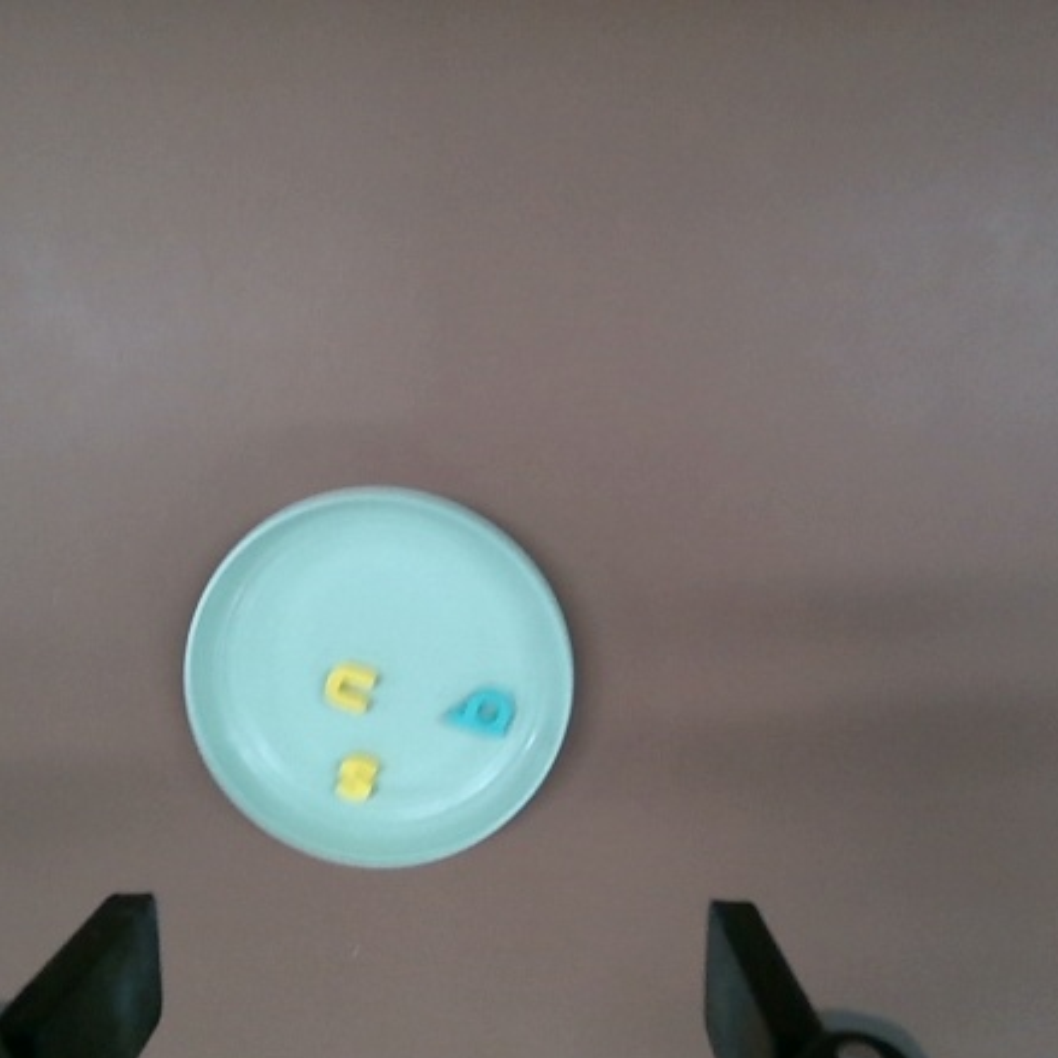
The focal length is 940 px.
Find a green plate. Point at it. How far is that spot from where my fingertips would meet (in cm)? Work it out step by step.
Where the fingertips would meet: at (441, 921), depth ≈ 16.4 cm
Green plate: at (396, 584), depth ≈ 49.1 cm
Ahead = object depth − fingertip depth = 49.1 − 16.4 = 32.7 cm
Right of the fingertips ≈ -4.5 cm
Down from the fingertips ≈ -5.9 cm
Straight-line distance = √(ahead² + right² + down²) = √(32.7² + (-4.5)² + (-5.9)²) = 33.5 cm
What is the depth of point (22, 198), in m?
0.47
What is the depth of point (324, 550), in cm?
48.6
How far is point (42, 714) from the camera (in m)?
0.51
